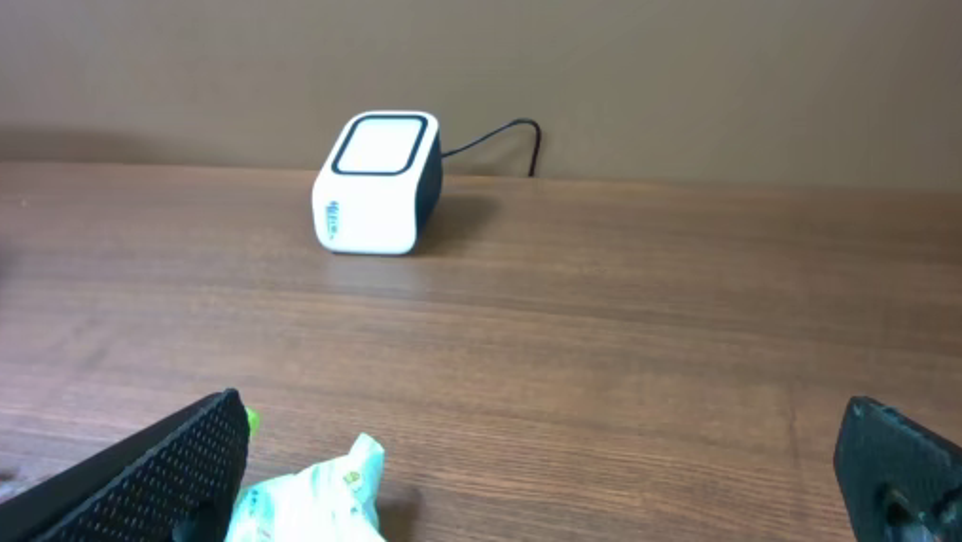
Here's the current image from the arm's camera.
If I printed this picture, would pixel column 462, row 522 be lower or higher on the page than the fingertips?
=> lower
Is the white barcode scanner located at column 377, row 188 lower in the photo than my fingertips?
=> no
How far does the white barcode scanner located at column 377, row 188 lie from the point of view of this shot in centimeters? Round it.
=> 49 cm
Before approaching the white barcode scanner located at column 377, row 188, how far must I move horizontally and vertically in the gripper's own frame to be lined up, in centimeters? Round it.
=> left 13 cm, down 13 cm
